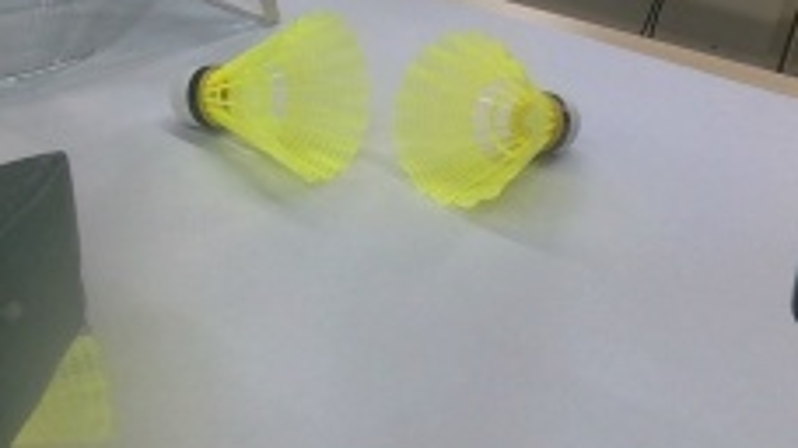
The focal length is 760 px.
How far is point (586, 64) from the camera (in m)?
0.436
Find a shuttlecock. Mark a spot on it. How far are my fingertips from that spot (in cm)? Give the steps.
Where the fingertips would meet: at (430, 173), depth ≈ 11.2 cm
Shuttlecock: at (481, 120), depth ≈ 30.9 cm
Forward = object depth − fingertip depth = 30.9 − 11.2 = 19.7 cm
Right of the fingertips ≈ 3.6 cm
Down from the fingertips ≈ -1.0 cm
Distance = √(forward² + right² + down²) = √(19.7² + 3.6² + (-1.0)²) = 20.1 cm
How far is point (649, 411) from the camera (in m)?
0.203
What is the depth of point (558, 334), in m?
0.228
